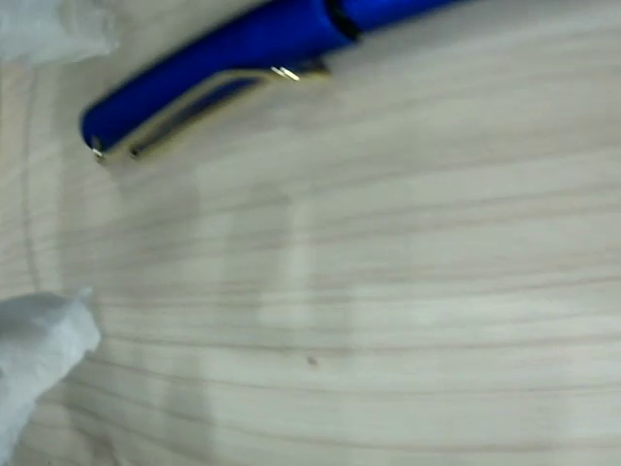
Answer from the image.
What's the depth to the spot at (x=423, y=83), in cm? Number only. 6.0
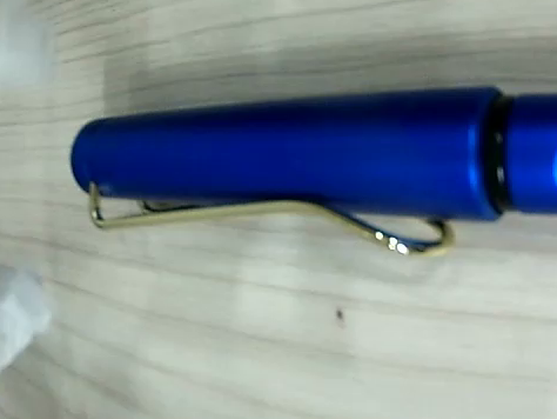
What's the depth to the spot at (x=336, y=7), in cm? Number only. 8.1
